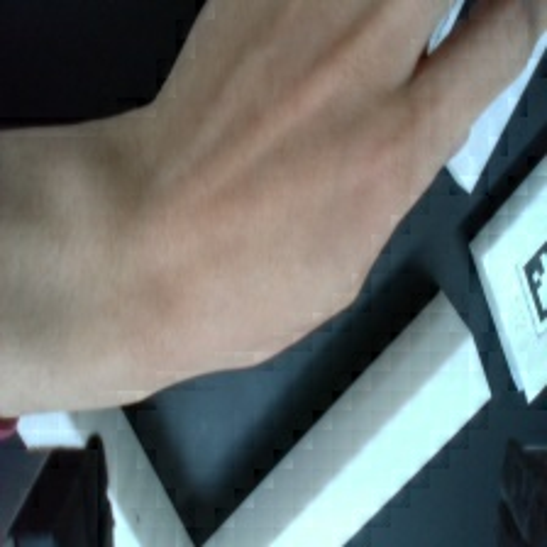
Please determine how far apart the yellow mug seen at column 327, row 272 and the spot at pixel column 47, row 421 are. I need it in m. I don't see the yellow mug anywhere in the frame.
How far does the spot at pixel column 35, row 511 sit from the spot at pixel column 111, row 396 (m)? 0.055 meters
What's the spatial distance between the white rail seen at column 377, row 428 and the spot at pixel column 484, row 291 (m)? 0.068 meters
